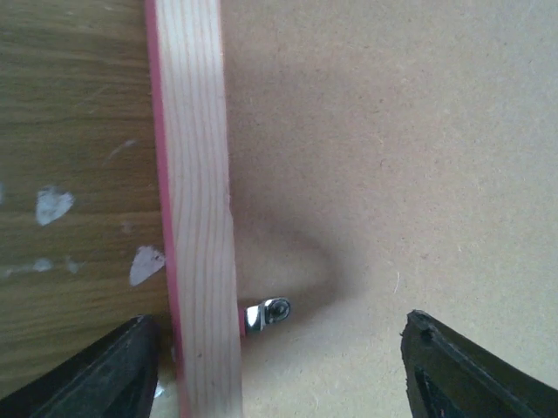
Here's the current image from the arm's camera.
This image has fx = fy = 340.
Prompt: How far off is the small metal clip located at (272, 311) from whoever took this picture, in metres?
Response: 0.113m.

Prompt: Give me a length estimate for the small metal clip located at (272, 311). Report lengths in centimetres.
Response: 1.6cm.

